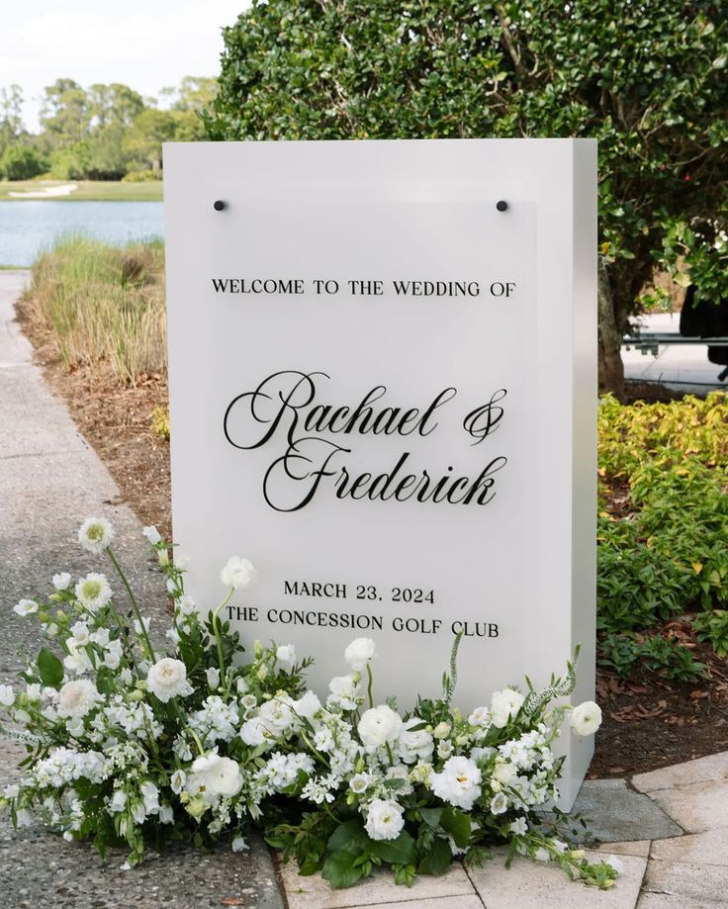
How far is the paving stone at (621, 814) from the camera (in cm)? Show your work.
Endpoints: (574, 805), (682, 833)
Physical span ~ 31.7 cm
Apparent span = sqrt((682 - 574)**2 + (833 - 805)**2) = 112 px
Focal length ~ 1180 px
Distance = focal length * physical span / apparent span = 1180 * 31.7 / 112 = 334.0 cm
